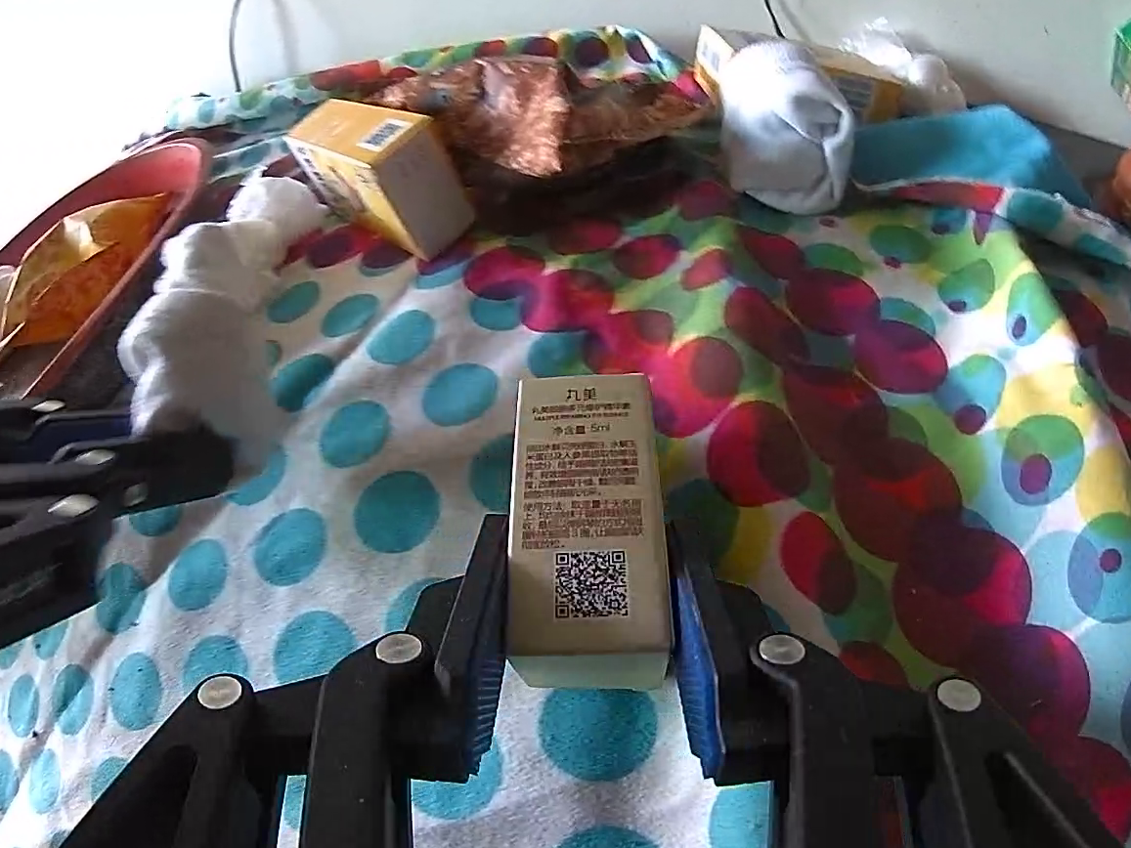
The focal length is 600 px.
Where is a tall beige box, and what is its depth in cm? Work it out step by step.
Location: (585, 500)
Edges: (509, 535), (664, 531)
Apparent size = sqrt((664 - 509)^2 + (535 - 531)^2) = 155 px
Physical size ≈ 2.8 cm
Depth = focal length * physical size / apparent size = 600 * 2.8 / 155 = 10.8 cm
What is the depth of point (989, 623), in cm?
10.9
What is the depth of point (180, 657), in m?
0.127
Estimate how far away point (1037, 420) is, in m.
0.129
